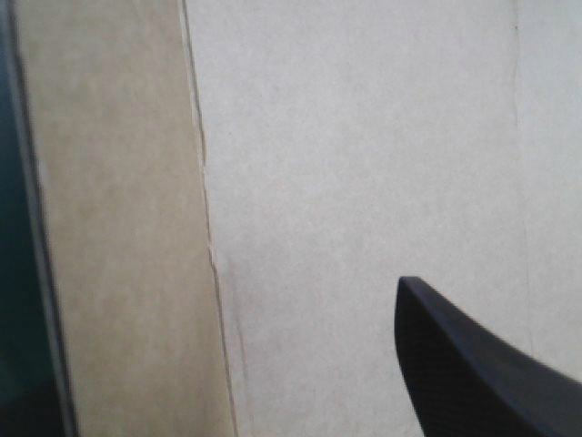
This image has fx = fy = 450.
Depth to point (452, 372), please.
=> about 0.084 meters
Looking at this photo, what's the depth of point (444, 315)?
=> about 0.094 meters
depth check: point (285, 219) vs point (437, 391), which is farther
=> point (285, 219)
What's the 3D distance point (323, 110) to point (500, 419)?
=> about 0.149 meters
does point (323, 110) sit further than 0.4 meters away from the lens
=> no
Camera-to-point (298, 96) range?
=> about 0.190 meters
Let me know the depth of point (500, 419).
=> about 0.065 meters
